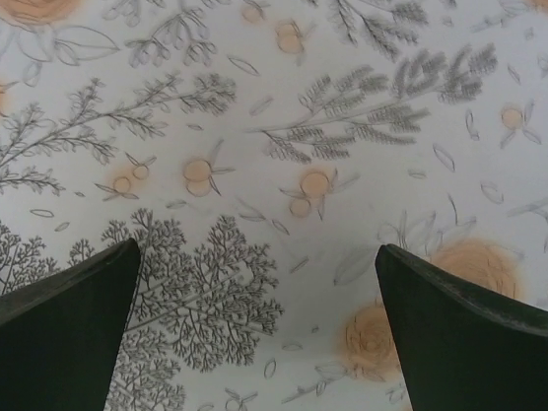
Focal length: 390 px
Depth estimate for the spot at pixel 369,16, please. Answer in centimetres. -> 16.5 cm
Estimate depth: the spot at pixel 199,178. Answer in centimetres. -> 15.5 cm
depth of the spot at pixel 197,408
Answer in centimetres. -> 15.0 cm
How much farther off is the spot at pixel 365,50 than the spot at pixel 415,321? Answer in centimetres. -> 5.0 cm
How far back from the lens is the spot at pixel 204,196? Answer in centimetres. -> 15.5 cm
Camera distance of the spot at pixel 226,280? Answer in centimetres. -> 15.4 cm
